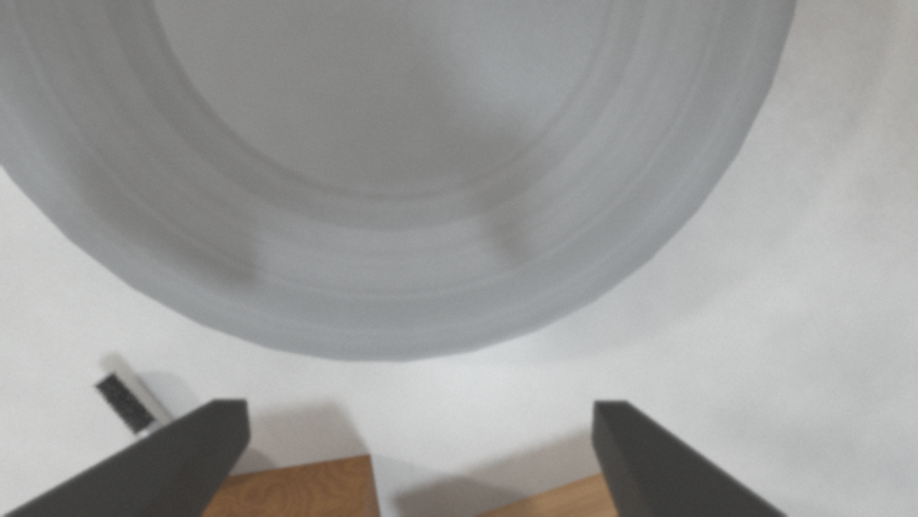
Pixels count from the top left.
How far are the gripper fingertips from the surface at (778, 247)? In cm, please.
14.0 cm
What left-right and up-down translation of the end effector aligns it with the surface at (530, 2), leaving depth alone? In cm, please.
Right 2.7 cm and up 9.1 cm
After a 10 cm push forward along its pointing axis, is the end effector still shy of the surface at (530, 2)? Answer yes or no.
No
Under 5 cm from my fingertips to the surface at (697, 117)? Answer yes or no.
No
